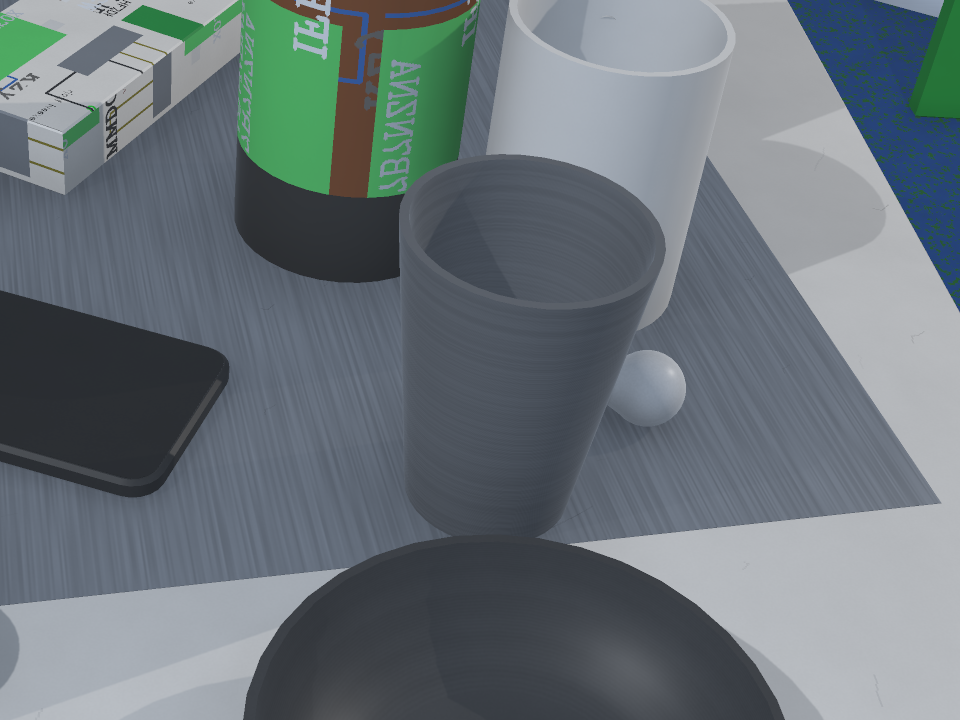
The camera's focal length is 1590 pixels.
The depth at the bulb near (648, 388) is 56.0 cm.
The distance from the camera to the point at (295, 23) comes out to 55.8 cm.
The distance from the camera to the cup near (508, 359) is 46.0 cm.
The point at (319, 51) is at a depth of 56.0 cm.
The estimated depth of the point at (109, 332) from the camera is 56.7 cm.
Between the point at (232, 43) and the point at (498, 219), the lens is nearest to the point at (498, 219).
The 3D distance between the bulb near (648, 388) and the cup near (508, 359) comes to 11.2 cm.
